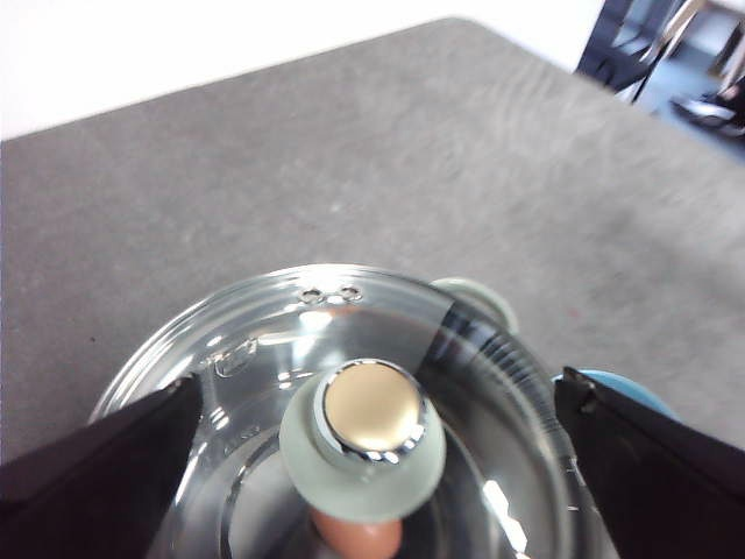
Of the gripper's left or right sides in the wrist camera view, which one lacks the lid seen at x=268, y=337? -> right
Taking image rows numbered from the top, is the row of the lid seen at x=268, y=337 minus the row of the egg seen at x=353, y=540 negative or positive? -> negative
